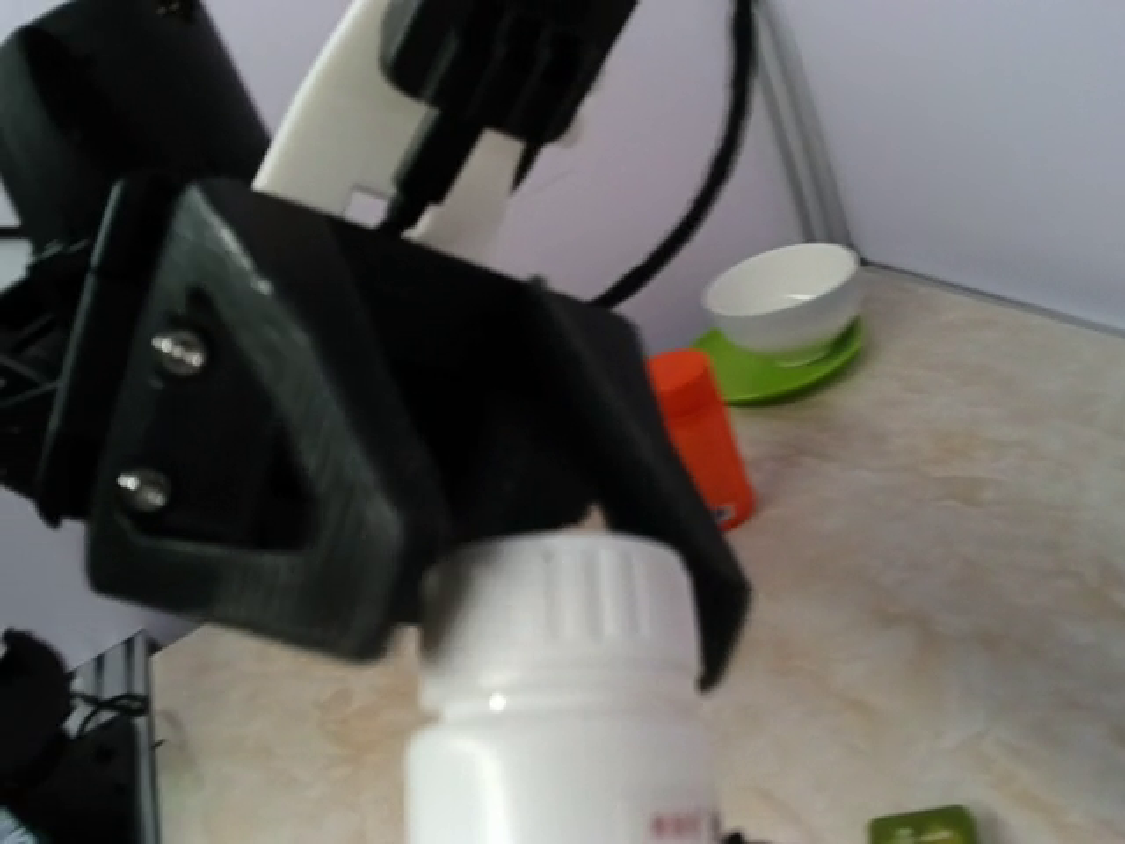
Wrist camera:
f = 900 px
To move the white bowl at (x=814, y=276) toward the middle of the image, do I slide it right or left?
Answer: Left.
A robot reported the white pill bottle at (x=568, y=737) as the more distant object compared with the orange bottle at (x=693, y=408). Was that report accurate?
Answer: No.
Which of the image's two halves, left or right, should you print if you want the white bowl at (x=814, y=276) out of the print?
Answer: Left.
